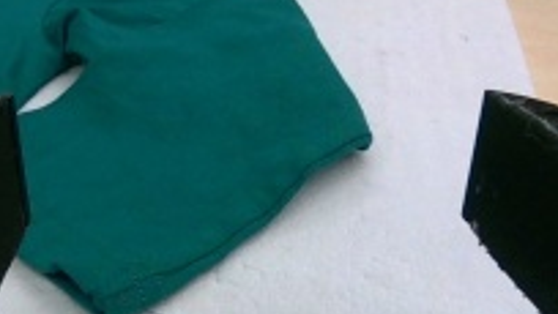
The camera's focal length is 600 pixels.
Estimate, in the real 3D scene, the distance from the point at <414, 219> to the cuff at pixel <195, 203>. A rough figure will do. 0.07 metres
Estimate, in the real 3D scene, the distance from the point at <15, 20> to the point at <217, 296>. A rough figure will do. 0.21 metres
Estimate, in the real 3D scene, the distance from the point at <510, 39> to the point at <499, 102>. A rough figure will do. 0.21 metres
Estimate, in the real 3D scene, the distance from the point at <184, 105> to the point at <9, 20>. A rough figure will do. 0.13 metres
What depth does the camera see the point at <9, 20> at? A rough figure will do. 0.29 metres
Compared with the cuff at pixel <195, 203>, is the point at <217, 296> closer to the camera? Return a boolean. true
